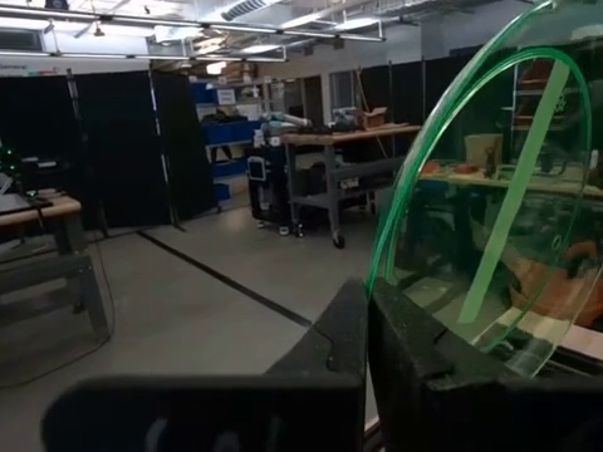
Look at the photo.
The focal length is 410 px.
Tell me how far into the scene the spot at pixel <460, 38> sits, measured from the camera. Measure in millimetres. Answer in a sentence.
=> The camera is separated from the spot at pixel <460, 38> by 5622 millimetres.
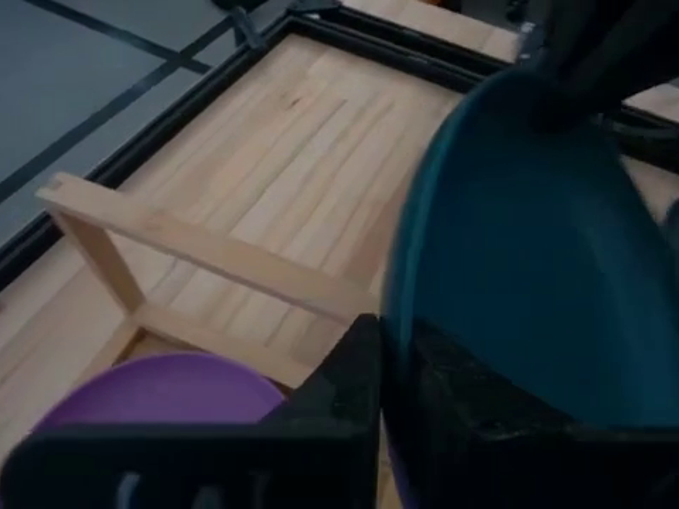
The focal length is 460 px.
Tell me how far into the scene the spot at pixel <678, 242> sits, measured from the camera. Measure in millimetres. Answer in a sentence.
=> The camera is separated from the spot at pixel <678, 242> by 461 millimetres.
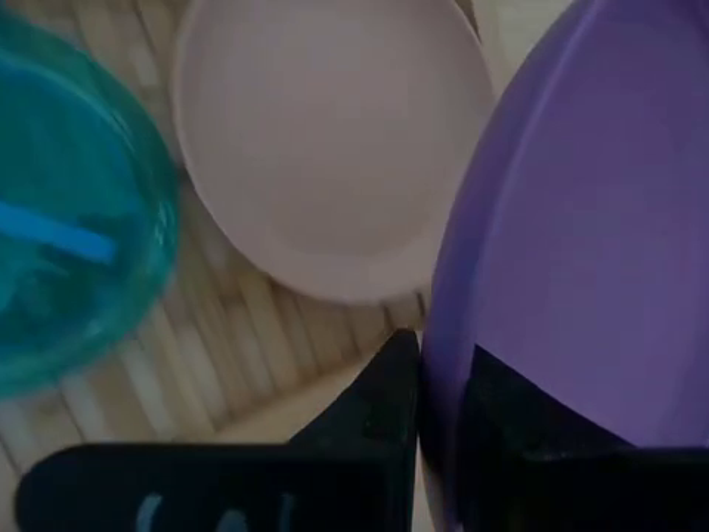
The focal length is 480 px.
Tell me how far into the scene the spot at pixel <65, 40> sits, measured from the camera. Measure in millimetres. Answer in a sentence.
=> The camera is separated from the spot at pixel <65, 40> by 224 millimetres.
